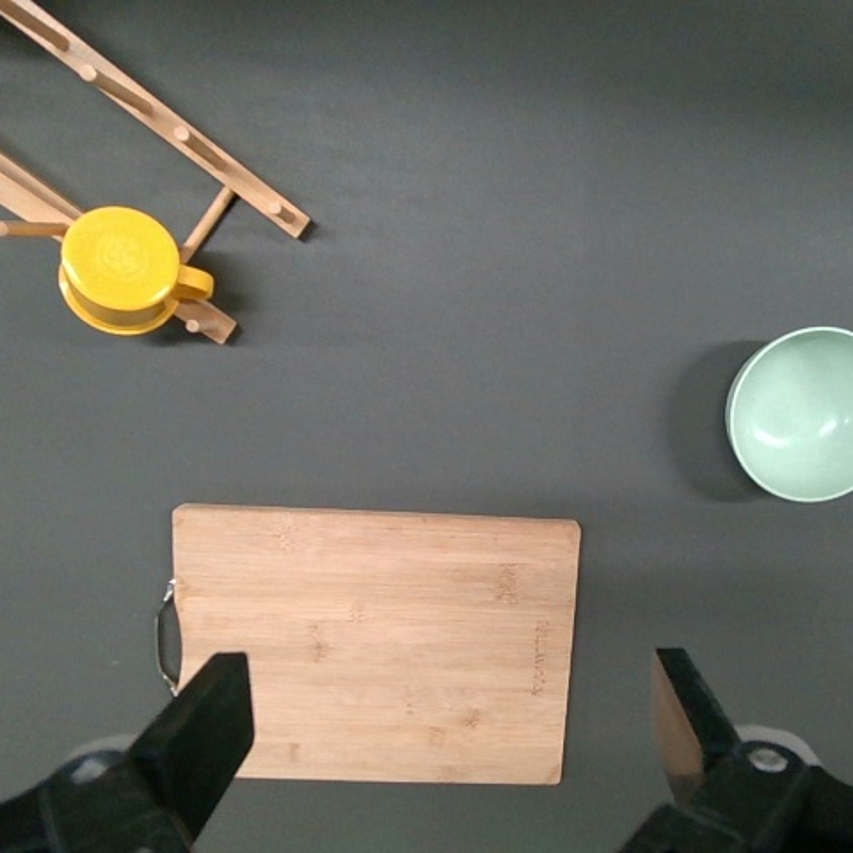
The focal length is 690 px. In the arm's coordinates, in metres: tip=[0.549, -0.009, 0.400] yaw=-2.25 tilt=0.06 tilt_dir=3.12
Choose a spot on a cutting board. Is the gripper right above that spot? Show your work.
Cutting board: at (404, 638)
Spot straight below the gripper: (468, 444)
Error right in the image ≈ -0.058 m
Error up in the image ≈ -0.162 m
Image right, in the arm's axes = (cos(yaw), sin(yaw)) = (cos(-2.25), sin(-2.25)) = (-0.628, -0.778)
Image up, in the arm's axes = (-sin(yaw), cos(yaw)) = (0.778, -0.628)
Move = error right × image right + error up × image up = -0.058 × (-0.628, -0.778) + (-0.162) × (0.778, -0.628) = (-0.090, 0.147) m
Target = tip + move = (0.549, -0.009) + (-0.090, 0.147) = (0.459, 0.138) m
Distance to move = √((-0.090)² + 0.147²) = 0.172 m
Lined up (within 0.02 m)? 0.172 ≥ 0.02, so no
